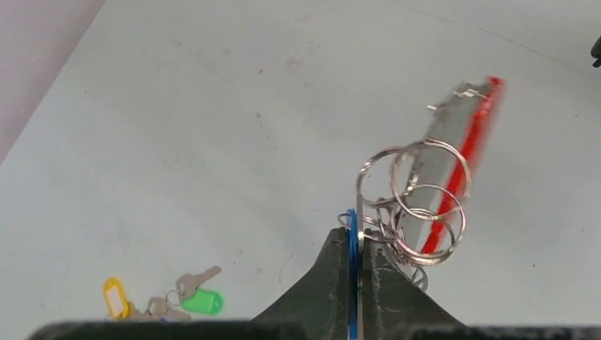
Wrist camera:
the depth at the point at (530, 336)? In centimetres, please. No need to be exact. 3 centimetres or so.
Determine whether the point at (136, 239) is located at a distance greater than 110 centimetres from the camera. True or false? False.
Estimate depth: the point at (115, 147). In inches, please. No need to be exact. 22 inches or so.
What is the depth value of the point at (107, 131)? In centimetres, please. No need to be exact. Around 57 centimetres.
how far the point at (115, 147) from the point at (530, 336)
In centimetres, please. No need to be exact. It's about 58 centimetres.
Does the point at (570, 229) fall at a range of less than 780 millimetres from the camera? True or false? True.
